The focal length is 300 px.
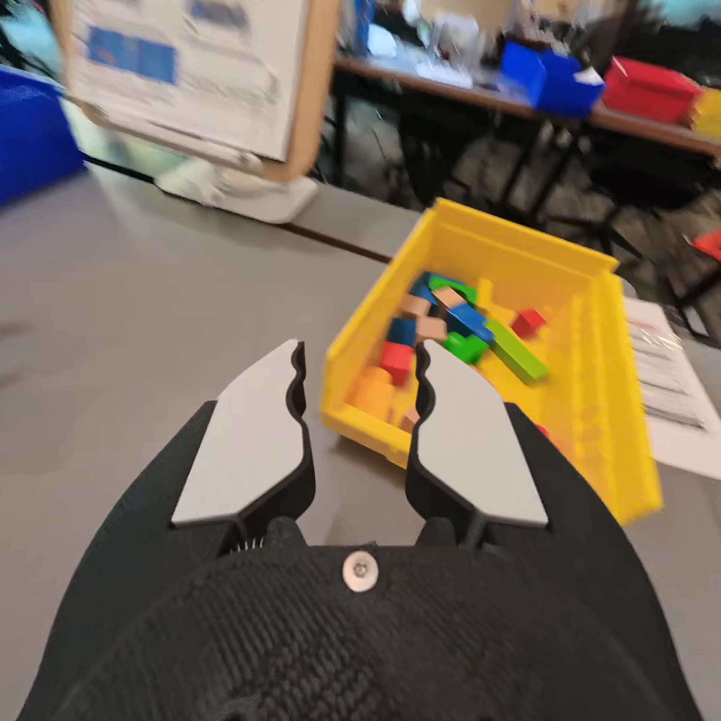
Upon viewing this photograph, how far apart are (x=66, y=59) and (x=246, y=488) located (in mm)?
601

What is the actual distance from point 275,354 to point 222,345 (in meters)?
0.24

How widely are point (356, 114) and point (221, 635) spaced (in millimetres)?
4078

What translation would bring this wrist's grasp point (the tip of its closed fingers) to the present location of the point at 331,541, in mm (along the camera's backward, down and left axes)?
(-83, 144, 23)

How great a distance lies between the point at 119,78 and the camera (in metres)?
0.36

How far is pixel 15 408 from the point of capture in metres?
0.26

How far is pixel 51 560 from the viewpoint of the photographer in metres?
0.20

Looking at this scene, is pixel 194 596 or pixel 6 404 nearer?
pixel 194 596

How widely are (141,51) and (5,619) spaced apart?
1.778 feet

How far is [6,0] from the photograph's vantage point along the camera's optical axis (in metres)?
2.19

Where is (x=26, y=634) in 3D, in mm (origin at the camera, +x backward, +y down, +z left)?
(-179, 162, 197)

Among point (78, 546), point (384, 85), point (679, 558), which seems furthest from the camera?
point (384, 85)

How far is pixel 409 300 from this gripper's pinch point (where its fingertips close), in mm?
226

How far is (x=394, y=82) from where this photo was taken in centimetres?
134.9

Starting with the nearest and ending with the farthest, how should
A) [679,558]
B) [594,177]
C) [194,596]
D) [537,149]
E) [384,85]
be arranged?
[194,596] < [679,558] < [384,85] < [594,177] < [537,149]

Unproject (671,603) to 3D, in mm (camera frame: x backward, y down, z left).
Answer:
(-232, 186, -239)

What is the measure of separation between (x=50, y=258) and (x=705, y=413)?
792mm

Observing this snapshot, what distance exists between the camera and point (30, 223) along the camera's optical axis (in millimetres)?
395

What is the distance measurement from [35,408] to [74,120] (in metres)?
0.66

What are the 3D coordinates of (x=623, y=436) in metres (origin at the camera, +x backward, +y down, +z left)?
(-0.210, 0.053, -0.183)

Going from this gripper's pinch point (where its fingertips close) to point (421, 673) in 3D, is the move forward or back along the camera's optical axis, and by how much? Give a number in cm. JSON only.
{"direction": "back", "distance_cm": 10.5}

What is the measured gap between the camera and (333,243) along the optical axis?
0.46m

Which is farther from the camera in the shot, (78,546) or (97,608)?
(78,546)

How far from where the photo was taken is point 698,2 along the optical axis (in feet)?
13.75

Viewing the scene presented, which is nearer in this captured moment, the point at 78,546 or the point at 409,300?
the point at 78,546

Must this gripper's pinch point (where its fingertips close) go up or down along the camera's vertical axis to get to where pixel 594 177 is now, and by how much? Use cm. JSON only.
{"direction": "up", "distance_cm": 97.8}

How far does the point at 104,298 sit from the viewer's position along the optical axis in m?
0.34
